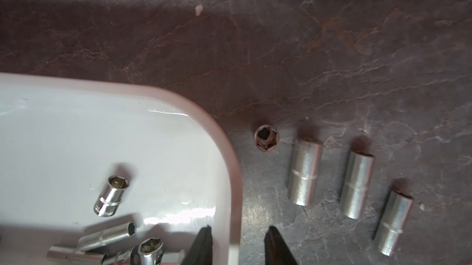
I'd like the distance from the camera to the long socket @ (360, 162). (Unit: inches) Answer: Approximately 5.8 inches.
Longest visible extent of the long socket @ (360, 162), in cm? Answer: 4.8 centimetres or so.
